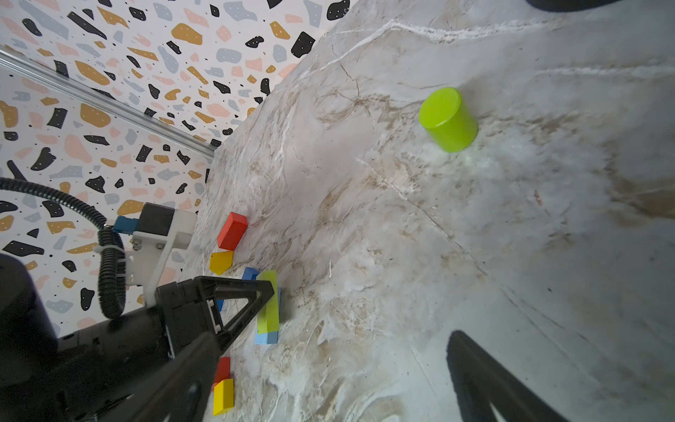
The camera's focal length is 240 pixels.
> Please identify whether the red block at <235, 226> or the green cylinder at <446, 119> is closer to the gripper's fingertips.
green cylinder
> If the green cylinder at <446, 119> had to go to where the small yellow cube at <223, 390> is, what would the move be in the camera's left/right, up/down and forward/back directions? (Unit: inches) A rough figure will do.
9 to the left, 11 down, 6 forward
